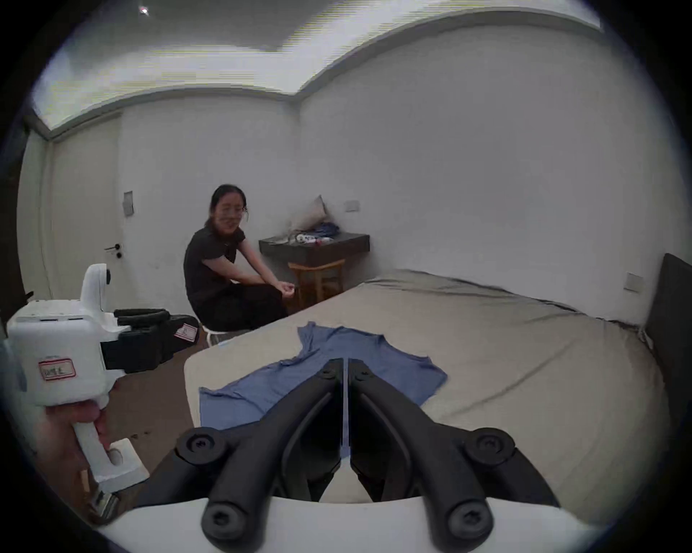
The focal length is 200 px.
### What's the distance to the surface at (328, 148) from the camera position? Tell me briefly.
Roughly 170.0 centimeters.

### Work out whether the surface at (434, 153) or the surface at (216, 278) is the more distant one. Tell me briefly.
Looks like the surface at (434, 153).

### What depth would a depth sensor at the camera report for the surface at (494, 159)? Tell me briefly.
Approximately 83.7 centimeters.

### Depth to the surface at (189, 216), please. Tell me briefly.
151.6 centimeters, roughly.

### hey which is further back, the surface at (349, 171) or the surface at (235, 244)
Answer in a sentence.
That would be the surface at (349, 171).

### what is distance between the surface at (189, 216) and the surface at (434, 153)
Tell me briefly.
Around 209.8 centimeters, point to point.

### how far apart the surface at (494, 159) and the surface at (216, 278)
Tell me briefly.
Best guess: 166.4 centimeters.

